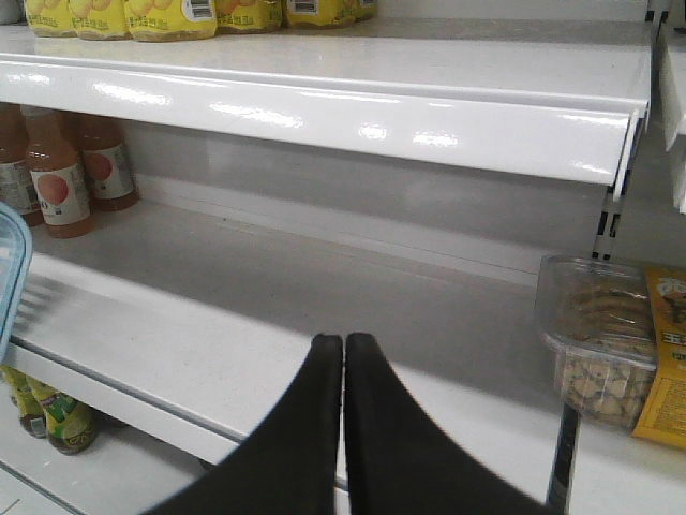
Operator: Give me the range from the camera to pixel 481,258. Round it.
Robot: Roughly 26 inches from the viewpoint.
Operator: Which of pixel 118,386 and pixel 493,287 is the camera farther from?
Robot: Pixel 493,287 is further away.
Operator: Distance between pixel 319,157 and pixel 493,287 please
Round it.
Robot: Looks like 11 inches.
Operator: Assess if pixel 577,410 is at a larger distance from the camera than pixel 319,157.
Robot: No.
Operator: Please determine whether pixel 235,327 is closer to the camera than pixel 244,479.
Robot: No.
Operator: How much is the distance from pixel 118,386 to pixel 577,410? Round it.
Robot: Somewhere around 17 inches.
